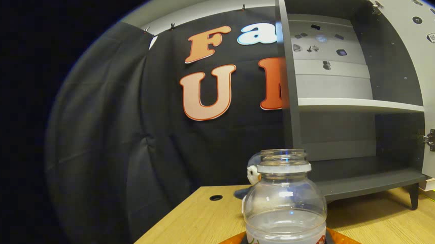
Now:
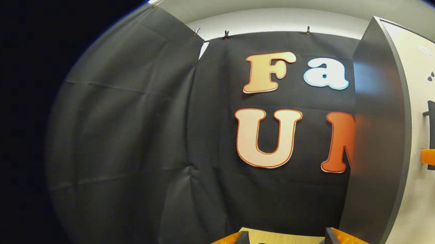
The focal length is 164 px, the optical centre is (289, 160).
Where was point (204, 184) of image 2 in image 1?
[162, 151]
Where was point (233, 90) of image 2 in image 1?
[178, 65]
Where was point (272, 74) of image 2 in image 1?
[209, 44]
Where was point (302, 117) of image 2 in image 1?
[236, 69]
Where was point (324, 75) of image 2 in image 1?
[255, 35]
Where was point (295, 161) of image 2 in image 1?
[235, 106]
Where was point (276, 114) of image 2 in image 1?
[213, 71]
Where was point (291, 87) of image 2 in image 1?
[226, 50]
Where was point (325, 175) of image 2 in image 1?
[265, 114]
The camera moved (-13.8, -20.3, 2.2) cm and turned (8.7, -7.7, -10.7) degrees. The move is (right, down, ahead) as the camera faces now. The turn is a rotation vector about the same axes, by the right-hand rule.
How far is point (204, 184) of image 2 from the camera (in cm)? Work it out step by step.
In image 1: (162, 151)
Lens distortion: too large to triangulate
Estimated depth ≈ 75.8 cm
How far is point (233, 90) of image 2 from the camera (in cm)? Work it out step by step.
In image 1: (178, 65)
Lens distortion: too large to triangulate
Estimated depth ≈ 76.4 cm
